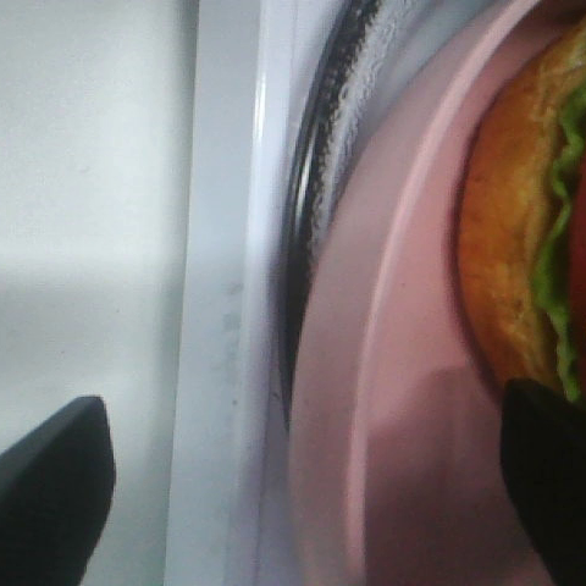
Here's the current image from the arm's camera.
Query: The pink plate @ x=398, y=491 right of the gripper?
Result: yep
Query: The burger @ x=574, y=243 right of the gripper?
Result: yep
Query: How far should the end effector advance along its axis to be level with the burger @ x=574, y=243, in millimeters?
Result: around 8 mm
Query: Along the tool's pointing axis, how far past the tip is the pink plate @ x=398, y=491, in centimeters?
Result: around 0.9 cm
